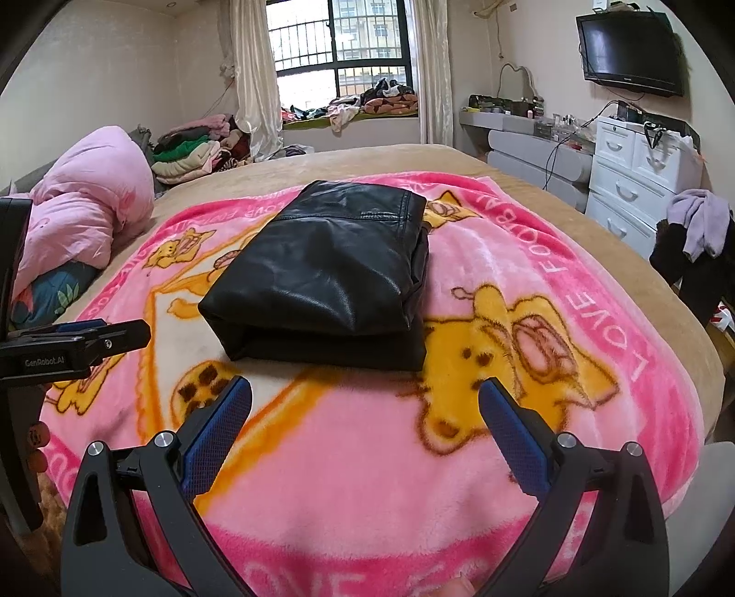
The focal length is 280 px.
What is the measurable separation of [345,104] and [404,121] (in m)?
0.668

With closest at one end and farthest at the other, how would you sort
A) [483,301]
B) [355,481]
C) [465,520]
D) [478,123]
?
[465,520] → [355,481] → [483,301] → [478,123]

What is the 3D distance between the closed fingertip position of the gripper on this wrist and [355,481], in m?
0.092

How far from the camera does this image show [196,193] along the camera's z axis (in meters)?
1.206

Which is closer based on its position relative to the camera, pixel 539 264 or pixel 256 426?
pixel 256 426

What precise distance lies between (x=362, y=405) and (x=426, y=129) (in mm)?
2863

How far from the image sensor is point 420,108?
7.367 feet

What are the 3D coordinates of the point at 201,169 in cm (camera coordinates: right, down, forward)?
(-121.3, -98.6, 167.1)

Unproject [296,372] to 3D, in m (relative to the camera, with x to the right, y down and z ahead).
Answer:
(-0.065, 0.066, 0.253)

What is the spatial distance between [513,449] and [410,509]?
0.109m

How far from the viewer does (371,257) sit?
0.233 metres

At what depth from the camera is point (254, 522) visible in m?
0.136

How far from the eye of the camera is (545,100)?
4.878 ft

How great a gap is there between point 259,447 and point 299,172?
1162 mm

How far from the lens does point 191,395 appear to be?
231 mm

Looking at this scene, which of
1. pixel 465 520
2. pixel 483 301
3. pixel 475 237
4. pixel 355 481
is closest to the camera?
pixel 465 520

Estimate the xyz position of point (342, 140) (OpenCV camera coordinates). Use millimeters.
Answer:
(-239, -1675, 2578)

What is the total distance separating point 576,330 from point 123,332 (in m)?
0.406

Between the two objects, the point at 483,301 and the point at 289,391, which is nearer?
the point at 289,391

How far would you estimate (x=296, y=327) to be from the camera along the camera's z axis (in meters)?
0.226

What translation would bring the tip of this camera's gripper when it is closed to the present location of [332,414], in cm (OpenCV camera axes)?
(-2.7, 5.4, 8.3)

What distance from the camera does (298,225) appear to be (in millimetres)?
312

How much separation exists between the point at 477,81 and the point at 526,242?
294.2cm

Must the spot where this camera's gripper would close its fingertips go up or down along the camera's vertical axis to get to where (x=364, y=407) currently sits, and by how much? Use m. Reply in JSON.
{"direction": "down", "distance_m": 0.048}

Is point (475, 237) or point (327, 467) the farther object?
point (475, 237)

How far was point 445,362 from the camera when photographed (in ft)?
0.802

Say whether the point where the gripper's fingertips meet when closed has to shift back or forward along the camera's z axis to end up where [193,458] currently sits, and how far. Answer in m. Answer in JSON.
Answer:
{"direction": "back", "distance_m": 0.069}
